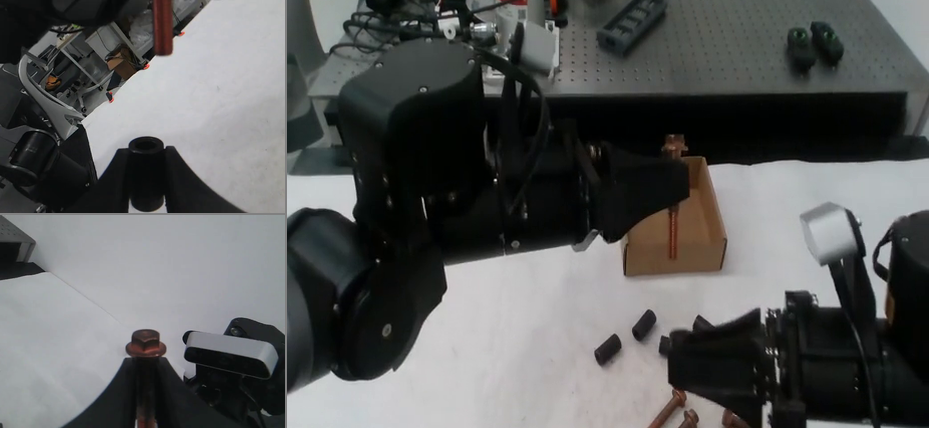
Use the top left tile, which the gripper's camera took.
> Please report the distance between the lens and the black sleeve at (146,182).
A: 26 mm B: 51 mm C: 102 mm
C: 102 mm
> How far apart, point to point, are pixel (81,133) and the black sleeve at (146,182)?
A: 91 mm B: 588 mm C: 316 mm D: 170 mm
B: 588 mm
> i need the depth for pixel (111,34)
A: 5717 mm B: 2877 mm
B: 2877 mm
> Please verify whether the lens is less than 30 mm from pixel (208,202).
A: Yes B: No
B: No
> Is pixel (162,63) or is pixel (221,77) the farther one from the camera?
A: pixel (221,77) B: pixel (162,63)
B: pixel (162,63)
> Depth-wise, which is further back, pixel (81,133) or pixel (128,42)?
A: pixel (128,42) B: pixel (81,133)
A: pixel (128,42)
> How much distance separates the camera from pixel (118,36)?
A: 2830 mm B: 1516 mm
A: 2830 mm
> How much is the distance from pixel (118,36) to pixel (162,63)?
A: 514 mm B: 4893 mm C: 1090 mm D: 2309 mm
D: 2309 mm
